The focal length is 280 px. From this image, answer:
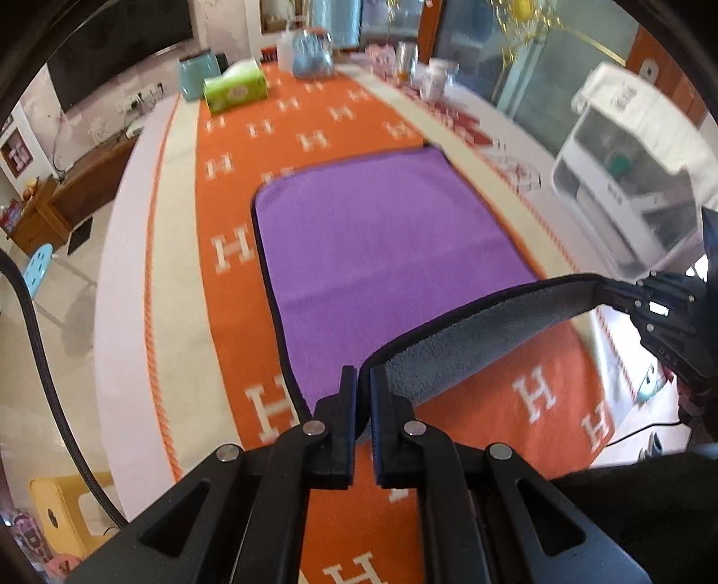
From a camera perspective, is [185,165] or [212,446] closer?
[212,446]

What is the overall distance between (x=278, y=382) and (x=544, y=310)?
215 mm

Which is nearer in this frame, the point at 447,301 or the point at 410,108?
the point at 447,301

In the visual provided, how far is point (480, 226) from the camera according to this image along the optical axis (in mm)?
307

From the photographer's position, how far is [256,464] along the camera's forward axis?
0.06 meters

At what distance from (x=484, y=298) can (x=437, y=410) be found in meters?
0.11

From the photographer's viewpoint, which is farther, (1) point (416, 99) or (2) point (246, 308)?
(1) point (416, 99)

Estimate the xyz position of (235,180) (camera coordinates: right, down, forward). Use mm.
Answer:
(-167, -170, 325)

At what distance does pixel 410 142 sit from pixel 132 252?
0.44 m

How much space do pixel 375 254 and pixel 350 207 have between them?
7.2 cm

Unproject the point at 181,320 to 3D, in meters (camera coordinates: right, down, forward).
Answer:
(-0.177, 0.016, 0.236)

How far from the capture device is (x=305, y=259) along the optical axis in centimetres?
26.9

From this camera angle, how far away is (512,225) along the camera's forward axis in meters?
0.32

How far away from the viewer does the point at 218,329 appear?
23.6cm

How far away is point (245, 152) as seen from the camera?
1.162ft

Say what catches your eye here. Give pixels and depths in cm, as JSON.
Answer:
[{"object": "orange counter", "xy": [234, 189], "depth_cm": 31.7}, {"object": "purple towel", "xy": [385, 251], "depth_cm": 27.9}]

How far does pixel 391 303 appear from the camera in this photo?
0.25m

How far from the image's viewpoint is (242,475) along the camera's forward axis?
5.8 centimetres
